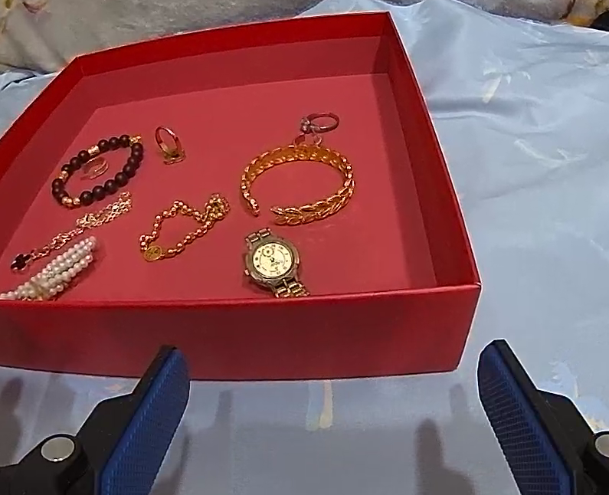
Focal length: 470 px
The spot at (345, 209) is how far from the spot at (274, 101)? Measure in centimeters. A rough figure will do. 12 cm
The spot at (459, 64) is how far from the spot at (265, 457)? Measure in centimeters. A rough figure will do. 28 cm
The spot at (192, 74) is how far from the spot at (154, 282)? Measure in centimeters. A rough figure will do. 19 cm
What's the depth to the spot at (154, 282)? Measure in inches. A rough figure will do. 8 in
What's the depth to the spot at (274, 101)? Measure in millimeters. 312 mm
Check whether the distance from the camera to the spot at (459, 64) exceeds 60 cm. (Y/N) N
